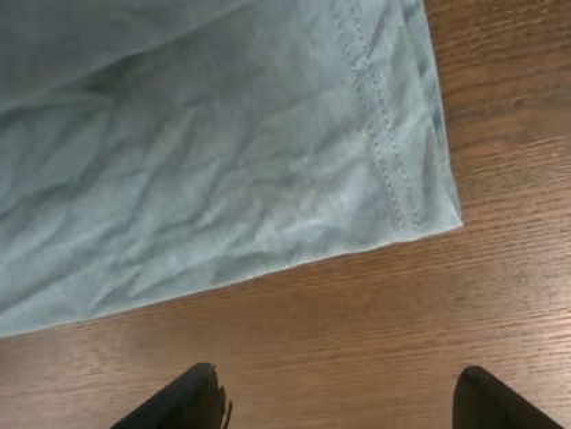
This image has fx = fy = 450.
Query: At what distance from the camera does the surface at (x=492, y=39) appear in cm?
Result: approximately 13.7 centimeters
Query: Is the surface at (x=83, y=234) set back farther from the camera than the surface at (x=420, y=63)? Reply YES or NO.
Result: YES
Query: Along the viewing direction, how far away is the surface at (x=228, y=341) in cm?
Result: approximately 19.5 centimeters
